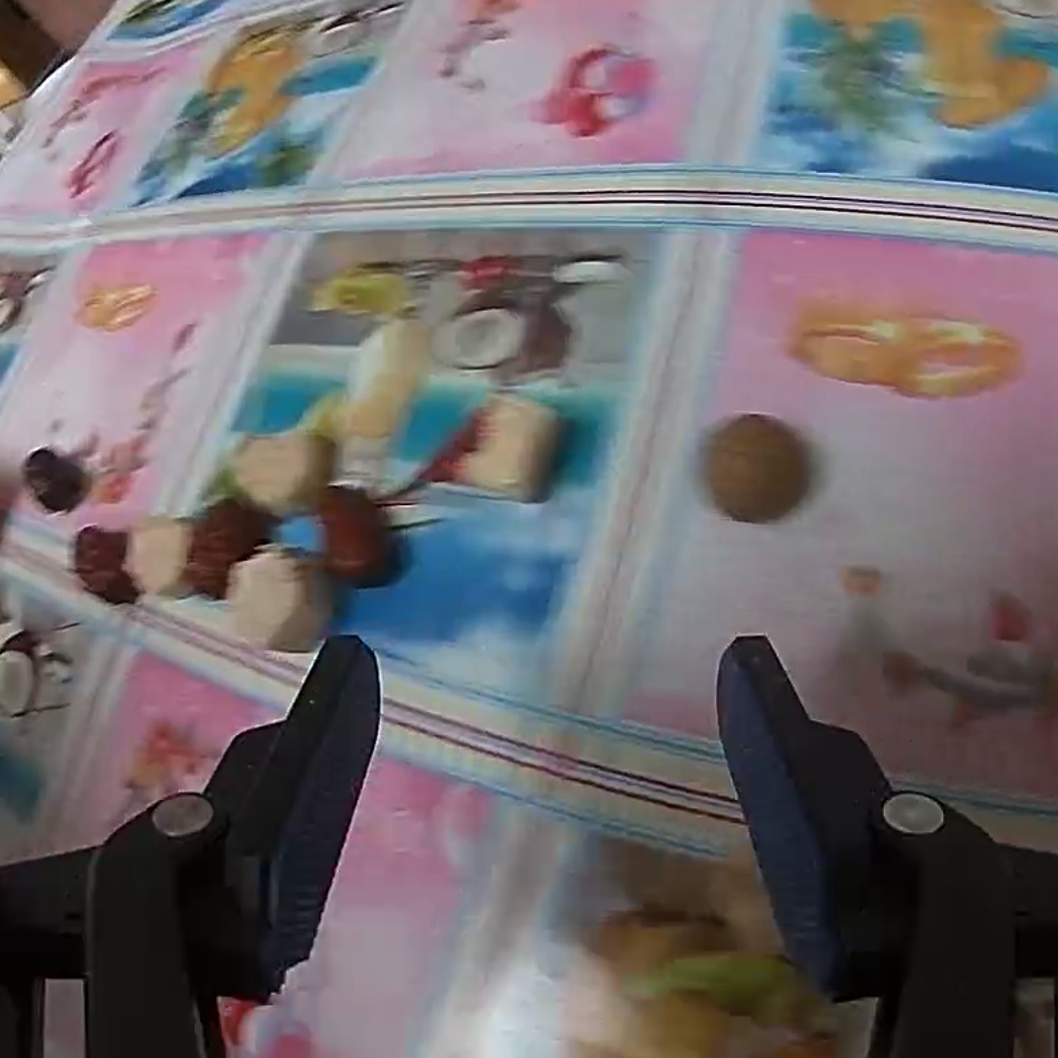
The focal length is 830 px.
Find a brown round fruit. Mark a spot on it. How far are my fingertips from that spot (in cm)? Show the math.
Where the fingertips would meet: at (554, 667), depth ≈ 12.9 cm
Brown round fruit: at (756, 466), depth ≈ 16.3 cm
Forward = object depth - fingertip depth = 16.3 - 12.9 = 3.4 cm
Right of the fingertips ≈ 4.1 cm
Down from the fingertips ≈ -3.1 cm
Straight-line distance = √(forward² + right² + down²) = √(3.4² + 4.1² + (-3.1)²) = 6.2 cm
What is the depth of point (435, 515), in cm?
20.7
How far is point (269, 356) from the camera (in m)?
0.256
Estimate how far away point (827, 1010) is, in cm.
12.5
